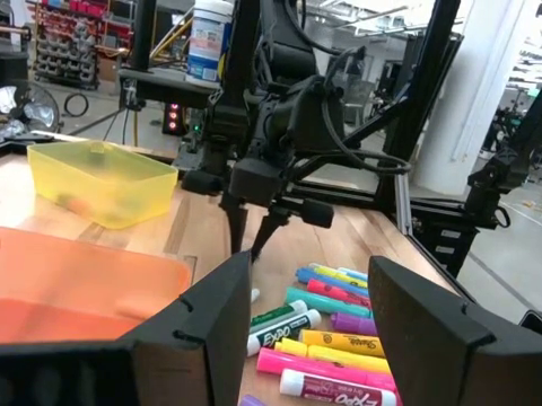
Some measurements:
farther from camera: the point at x=451, y=186 or the point at x=36, y=166? The point at x=451, y=186.
Distance of the point at x=212, y=263 from the lens? 45.7 centimetres.
what depth is the point at x=116, y=21 at 432.3 centimetres.
depth from camera for the point at x=475, y=44 377.1 centimetres.
So is the point at x=279, y=270 further from the camera than 60 centimetres, would you say? No.
What's the z-distance of the point at x=357, y=267 from the camera? 52.2 centimetres.
Let me check the distance from the point at x=475, y=44 to the point at x=116, y=21. 402.6 centimetres.
Estimate the real-world distance between the point at x=279, y=270 and the point at x=451, y=186. 437.3 centimetres.
